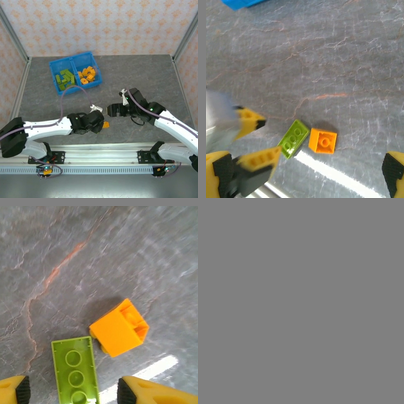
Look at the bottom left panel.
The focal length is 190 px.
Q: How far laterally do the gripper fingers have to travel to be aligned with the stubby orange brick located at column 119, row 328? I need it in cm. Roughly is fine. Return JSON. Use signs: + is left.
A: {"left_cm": -3}
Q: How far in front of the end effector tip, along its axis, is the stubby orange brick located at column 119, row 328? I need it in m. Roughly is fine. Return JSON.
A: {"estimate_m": 0.05}
